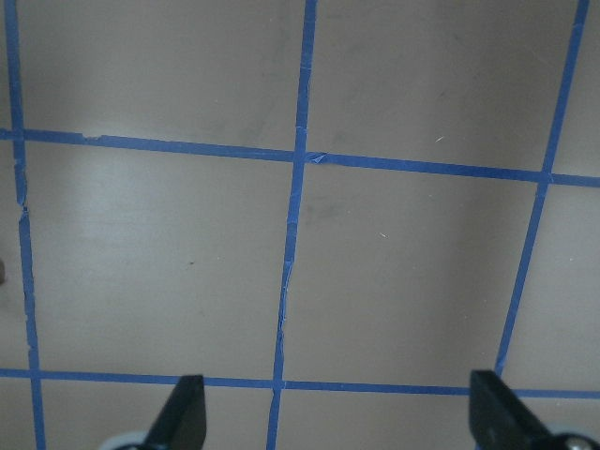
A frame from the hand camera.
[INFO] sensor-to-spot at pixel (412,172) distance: 0.404 meters.
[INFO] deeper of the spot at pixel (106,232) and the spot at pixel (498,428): The spot at pixel (106,232).
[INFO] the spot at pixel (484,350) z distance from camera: 0.460 meters.
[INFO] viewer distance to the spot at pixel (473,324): 0.452 meters.
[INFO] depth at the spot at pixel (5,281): 0.405 meters.
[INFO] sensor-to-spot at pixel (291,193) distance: 0.402 meters.
